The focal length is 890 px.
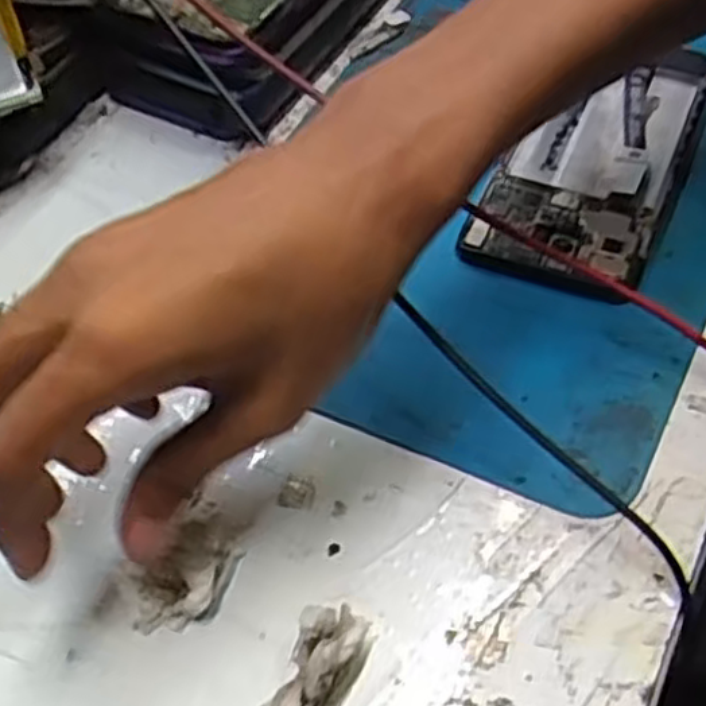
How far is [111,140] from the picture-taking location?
1.381ft

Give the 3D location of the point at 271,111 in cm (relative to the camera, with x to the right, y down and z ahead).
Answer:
(-3.5, -10.8, 41.0)

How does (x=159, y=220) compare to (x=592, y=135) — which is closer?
(x=159, y=220)

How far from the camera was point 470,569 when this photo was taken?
0.279m

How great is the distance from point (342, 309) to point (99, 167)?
218 millimetres

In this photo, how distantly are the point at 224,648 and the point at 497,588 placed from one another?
8.6 centimetres

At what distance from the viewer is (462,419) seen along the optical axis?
0.309 m

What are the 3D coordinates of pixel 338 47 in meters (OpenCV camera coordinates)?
(-0.006, -0.149, 0.448)

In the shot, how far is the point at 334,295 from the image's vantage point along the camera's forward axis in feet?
0.765

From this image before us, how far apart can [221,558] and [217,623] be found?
2.0 centimetres

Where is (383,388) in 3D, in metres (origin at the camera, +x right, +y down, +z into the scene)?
(0.011, 0.013, 0.318)

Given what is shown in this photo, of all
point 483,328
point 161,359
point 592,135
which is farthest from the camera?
point 592,135

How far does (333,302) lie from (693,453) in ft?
0.478

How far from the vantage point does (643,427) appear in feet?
0.991

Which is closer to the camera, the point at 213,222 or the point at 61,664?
the point at 213,222

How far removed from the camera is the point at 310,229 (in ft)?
0.747

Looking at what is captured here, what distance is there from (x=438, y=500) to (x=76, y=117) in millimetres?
254

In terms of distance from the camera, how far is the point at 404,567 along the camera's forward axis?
28.2cm

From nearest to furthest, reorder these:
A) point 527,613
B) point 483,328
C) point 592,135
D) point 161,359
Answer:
point 161,359 < point 527,613 < point 483,328 < point 592,135

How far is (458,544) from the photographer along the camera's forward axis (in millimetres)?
285

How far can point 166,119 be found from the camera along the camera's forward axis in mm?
424

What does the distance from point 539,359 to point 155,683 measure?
16.9cm

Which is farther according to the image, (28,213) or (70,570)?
(28,213)
